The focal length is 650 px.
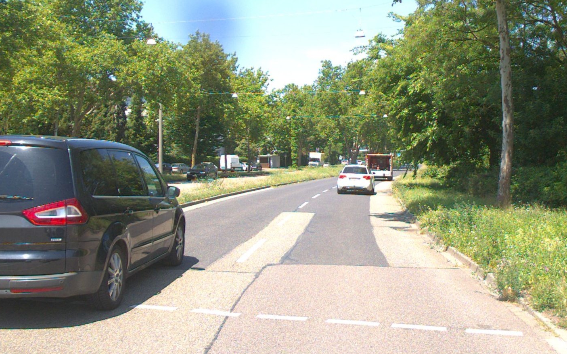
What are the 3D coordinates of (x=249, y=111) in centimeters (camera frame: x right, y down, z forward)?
(-393, -719, 7544)

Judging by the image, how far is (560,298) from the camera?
20.6ft

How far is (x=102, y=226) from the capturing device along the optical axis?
6345 millimetres

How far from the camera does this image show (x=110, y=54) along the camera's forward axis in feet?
154

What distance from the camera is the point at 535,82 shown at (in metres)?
21.2

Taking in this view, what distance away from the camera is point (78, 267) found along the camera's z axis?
5769 millimetres

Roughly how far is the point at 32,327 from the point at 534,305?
15.8 feet

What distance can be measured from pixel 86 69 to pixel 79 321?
43.5 metres

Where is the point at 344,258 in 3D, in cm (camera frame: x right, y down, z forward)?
(95, 120, 1007)

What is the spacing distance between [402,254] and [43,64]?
3862 cm

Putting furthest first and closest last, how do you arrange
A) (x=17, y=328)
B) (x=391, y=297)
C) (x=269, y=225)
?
(x=269, y=225), (x=391, y=297), (x=17, y=328)

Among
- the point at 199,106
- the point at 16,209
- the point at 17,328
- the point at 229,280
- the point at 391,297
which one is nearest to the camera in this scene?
the point at 16,209

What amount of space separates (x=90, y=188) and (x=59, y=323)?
116cm

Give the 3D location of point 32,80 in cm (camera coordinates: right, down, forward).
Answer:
(-1567, -578, 4192)

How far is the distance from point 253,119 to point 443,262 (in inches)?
2640

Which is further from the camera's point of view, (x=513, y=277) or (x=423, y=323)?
(x=513, y=277)

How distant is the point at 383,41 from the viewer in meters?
30.3

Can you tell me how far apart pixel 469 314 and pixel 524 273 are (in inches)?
43.4

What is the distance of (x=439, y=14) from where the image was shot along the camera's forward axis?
22.9 metres

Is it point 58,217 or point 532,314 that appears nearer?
point 58,217

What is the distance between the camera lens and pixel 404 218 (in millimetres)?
17451

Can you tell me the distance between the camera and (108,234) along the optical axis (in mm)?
6368
